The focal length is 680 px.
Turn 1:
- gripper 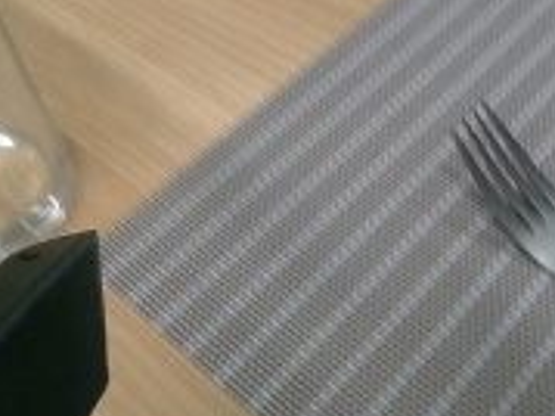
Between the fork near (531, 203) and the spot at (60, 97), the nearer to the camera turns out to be the fork near (531, 203).
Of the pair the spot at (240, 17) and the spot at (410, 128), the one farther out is the spot at (240, 17).
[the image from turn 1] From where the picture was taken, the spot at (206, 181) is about 22.7 centimeters away.
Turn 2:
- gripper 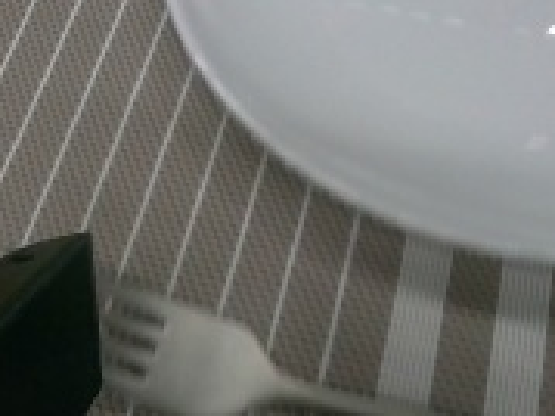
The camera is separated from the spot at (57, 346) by 8.4 centimeters.
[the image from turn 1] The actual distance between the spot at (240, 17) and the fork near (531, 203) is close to 13.7 centimeters.
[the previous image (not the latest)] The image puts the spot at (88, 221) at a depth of 22.2 centimeters.
